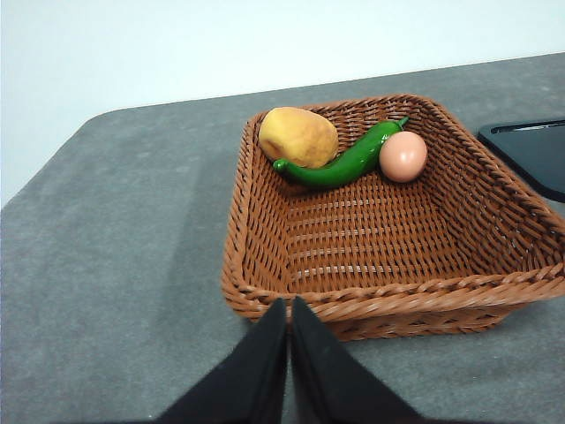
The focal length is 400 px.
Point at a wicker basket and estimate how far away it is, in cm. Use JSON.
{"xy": [444, 252], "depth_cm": 29.7}
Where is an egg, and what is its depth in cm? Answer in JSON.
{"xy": [403, 156], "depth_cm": 35.6}
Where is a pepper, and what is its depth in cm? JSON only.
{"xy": [359, 158], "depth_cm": 38.1}
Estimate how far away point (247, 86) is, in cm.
68.9
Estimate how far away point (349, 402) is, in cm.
7.1
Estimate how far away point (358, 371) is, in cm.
8.0
